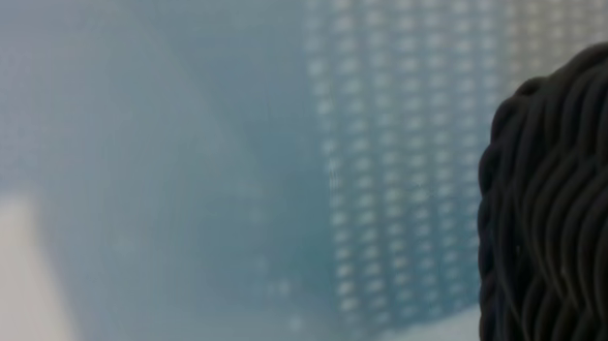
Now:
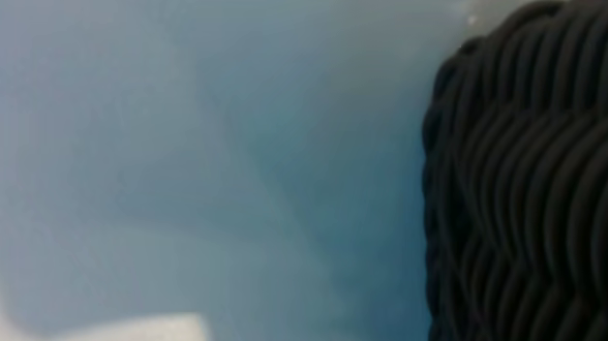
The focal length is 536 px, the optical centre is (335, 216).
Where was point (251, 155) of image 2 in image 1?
[314, 60]
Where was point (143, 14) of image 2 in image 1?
out of view
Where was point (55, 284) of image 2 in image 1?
[201, 149]
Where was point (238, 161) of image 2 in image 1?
[306, 64]
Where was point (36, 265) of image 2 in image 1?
[190, 135]
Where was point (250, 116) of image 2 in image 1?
[312, 32]
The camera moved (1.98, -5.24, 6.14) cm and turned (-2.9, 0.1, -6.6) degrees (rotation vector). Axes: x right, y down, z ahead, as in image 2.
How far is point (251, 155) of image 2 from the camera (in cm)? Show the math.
Same point in image 1: (314, 60)
Lens distortion: small
Without the rotation = (314, 60) rotated by (2.9, -0.1, 6.6) degrees = (333, 29)
Parallax in y = 29 − 155 = -126 px
Pixels from centre = 29 − 216 = -187 px
Depth = (focal length × move down − pixels from centre × move ahead) / parallax = (536 × (-5.24) − (-187) × 6.14) / (-126) = (-2808.64 − (-1148.18)) / (-126) = -1660.46 / (-126) = 13.2 cm
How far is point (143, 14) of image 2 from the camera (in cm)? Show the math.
Same point in image 1: out of view, so can't triangulate
Depth ≈ 11.2 cm
